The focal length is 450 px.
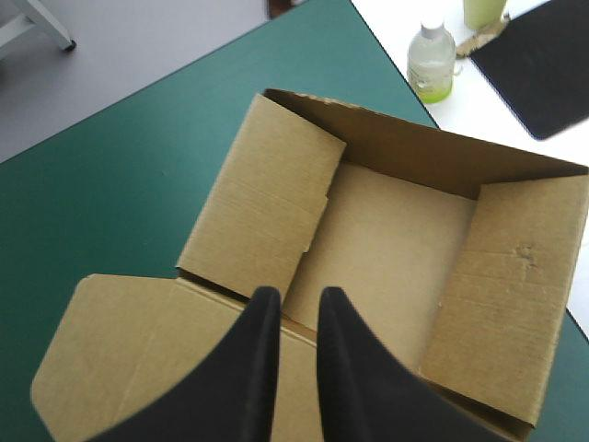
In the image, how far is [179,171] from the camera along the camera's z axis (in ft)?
1.85

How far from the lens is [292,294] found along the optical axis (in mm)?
454

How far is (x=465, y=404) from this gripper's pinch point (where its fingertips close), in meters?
0.26

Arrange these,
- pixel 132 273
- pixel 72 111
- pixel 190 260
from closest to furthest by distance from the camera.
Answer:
1. pixel 190 260
2. pixel 132 273
3. pixel 72 111

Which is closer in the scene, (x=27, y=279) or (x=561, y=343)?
(x=561, y=343)

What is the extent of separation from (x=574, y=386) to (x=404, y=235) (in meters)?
0.18

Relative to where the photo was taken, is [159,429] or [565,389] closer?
[159,429]

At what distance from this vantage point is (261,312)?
0.330ft

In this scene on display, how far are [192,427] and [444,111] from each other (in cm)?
55.1

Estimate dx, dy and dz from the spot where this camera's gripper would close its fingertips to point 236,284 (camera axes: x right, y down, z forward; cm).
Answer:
(-4.7, 3.7, 24.5)

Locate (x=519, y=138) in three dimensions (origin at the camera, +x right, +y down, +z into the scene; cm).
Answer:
(25.6, -6.9, 51.9)

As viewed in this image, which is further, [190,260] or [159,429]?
[190,260]

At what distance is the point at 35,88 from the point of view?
0.97m

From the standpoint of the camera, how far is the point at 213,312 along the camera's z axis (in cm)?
32.7

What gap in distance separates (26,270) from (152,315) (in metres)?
0.33

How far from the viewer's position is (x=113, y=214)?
567 millimetres

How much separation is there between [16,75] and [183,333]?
94.2 cm

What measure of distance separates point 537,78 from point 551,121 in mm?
58

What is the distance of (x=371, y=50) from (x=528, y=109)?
19.4 centimetres

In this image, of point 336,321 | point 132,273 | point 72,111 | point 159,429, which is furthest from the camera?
point 72,111

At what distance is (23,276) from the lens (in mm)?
566

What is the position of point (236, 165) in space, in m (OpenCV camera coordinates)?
(-0.047, -0.029, 0.381)

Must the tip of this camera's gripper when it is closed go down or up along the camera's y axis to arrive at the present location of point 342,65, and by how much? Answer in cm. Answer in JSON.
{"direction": "up", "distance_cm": 19.7}

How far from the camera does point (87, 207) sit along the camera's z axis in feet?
1.91

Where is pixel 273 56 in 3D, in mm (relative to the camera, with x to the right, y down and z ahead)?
(-26, -187, 597)

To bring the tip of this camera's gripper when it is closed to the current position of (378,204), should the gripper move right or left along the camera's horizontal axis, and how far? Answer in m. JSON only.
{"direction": "right", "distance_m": 0.086}

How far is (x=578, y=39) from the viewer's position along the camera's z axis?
53.8 centimetres
